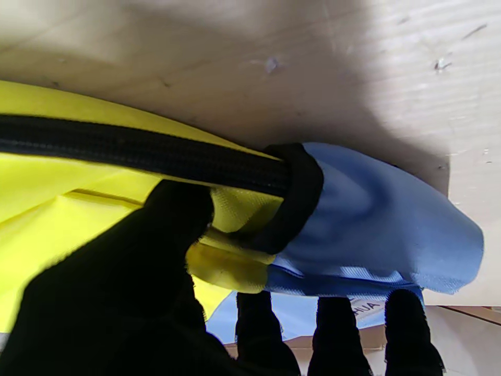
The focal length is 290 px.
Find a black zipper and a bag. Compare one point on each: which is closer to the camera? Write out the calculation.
Black zipper: at (139, 149), depth ≈ 7.7 cm
Bag: at (334, 226), depth ≈ 10.4 cm
Comparison: 7.7 < 10.4
Closer: black zipper
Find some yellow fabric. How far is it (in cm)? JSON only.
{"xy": [46, 221], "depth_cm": 11.8}
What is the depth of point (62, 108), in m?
0.08
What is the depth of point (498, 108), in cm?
9.7
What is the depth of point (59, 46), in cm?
9.0
